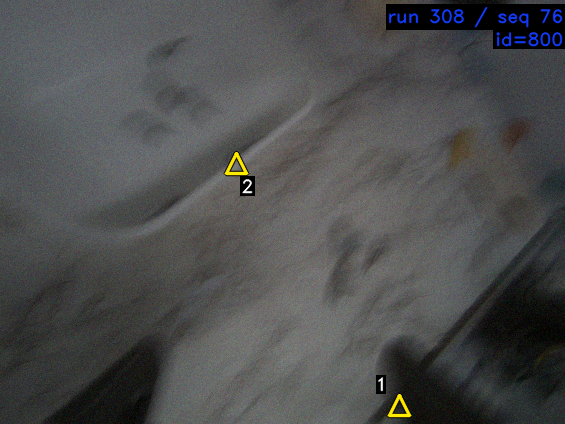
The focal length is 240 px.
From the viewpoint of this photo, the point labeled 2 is 169 mm away.
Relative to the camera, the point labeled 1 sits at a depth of 85 mm.
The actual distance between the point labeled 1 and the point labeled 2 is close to 148 mm.
